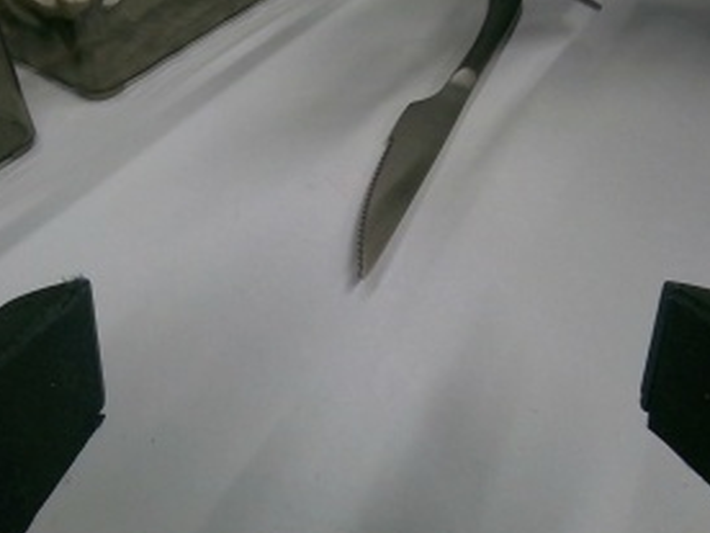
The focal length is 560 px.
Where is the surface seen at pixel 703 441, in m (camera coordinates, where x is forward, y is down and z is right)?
(0.080, 0.024, 0.048)

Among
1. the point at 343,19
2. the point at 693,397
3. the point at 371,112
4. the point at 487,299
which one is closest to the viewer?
the point at 693,397

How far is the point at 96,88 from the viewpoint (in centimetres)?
20.9

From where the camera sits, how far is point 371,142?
0.719ft

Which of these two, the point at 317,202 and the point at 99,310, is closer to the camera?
the point at 99,310

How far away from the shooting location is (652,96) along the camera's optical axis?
267 millimetres

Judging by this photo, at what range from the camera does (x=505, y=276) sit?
0.611 ft

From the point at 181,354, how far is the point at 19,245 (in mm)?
65

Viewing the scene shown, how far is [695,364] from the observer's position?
0.263 ft

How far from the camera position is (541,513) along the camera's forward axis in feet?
0.458

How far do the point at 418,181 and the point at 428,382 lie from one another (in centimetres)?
8.1

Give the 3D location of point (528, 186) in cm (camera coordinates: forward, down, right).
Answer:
(21.6, -3.0, 6.5)

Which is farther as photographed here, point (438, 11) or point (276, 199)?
point (438, 11)

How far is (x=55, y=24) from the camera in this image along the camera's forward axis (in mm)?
192

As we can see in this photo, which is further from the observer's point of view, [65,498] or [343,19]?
[343,19]

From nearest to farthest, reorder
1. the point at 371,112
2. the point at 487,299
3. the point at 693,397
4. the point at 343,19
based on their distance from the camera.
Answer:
the point at 693,397, the point at 487,299, the point at 371,112, the point at 343,19

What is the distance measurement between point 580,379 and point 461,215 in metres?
0.068

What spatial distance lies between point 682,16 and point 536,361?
0.876 feet

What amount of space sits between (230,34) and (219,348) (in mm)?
163

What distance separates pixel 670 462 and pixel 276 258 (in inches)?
4.89

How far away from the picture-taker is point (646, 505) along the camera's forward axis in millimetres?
145

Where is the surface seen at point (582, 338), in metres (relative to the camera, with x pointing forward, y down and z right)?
(0.175, 0.022, 0.069)

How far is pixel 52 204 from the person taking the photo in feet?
0.583
